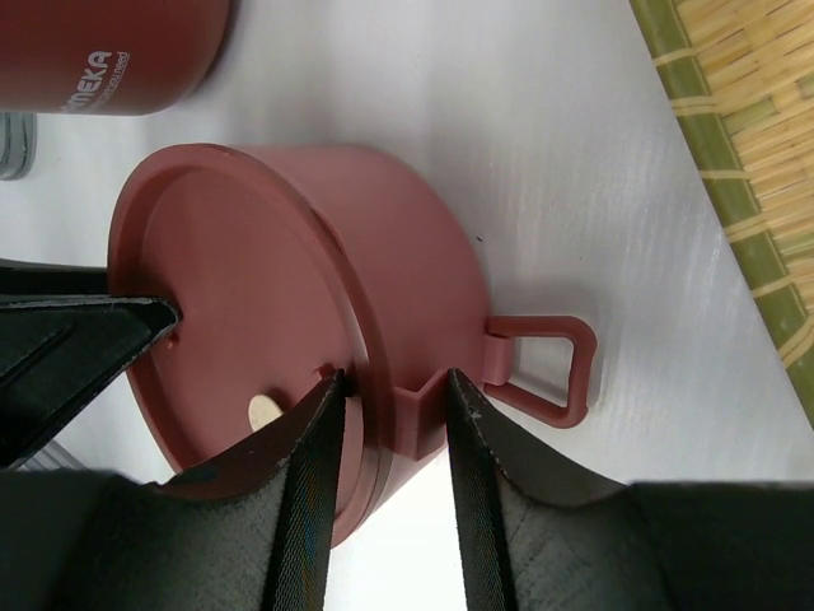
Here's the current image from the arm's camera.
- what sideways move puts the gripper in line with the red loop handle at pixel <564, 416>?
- Right by 5.7 centimeters.
